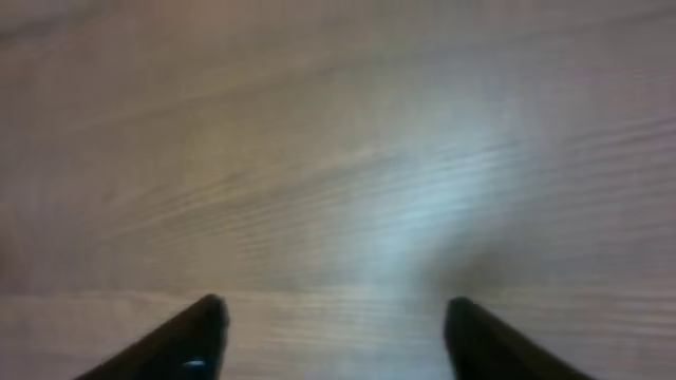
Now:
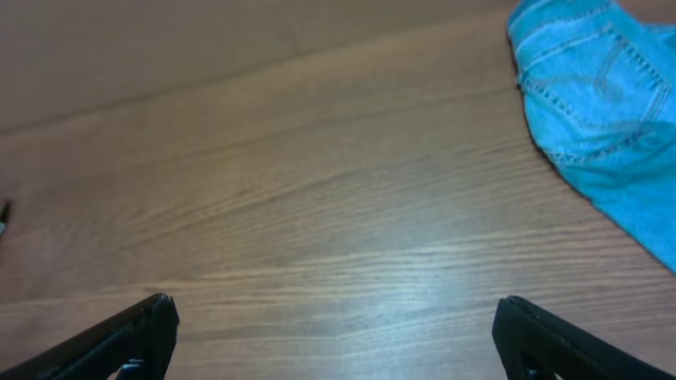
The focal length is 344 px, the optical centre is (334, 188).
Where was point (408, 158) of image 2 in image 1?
[478, 137]
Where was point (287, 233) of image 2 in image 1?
[297, 245]
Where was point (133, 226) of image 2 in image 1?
[105, 214]
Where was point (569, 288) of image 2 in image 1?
out of view
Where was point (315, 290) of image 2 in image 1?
[337, 330]
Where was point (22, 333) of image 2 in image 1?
[16, 331]
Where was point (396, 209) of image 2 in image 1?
[455, 223]
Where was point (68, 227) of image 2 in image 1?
[34, 208]
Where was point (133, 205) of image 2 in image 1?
[101, 184]
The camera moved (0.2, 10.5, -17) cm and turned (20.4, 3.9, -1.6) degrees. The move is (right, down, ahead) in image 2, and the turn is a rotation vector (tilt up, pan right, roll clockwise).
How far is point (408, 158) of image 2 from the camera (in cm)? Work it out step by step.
Match in image 1: (478, 137)
Lens distortion: small
With the camera's turn undone = (478, 137) rotated by (-20.4, -3.9, 1.6) degrees = (452, 264)
Disparity in y = 264 - 158 = 106 px
Pixels from centre = 264 - 188 = 76 px
Depth = (focal length * move down - pixels from centre * move ahead) / disparity = (344 * 10.5 - 76 * (-17)) / 106 = (3612 - (-1292)) / 106 = 4904 / 106 = 46.3 cm
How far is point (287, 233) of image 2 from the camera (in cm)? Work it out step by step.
Match in image 1: (297, 245)
Lens distortion: small
With the camera's turn undone = (297, 245) rotated by (-20.4, -3.9, 1.6) degrees = (262, 385)
Disparity in y = 385 - 233 = 152 px
Pixels from centre = 385 - 188 = 197 px
Depth = (focal length * move down - pixels from centre * move ahead) / disparity = (344 * 10.5 - 197 * (-17)) / 152 = (3612 - (-3349)) / 152 = 6961 / 152 = 45.8 cm
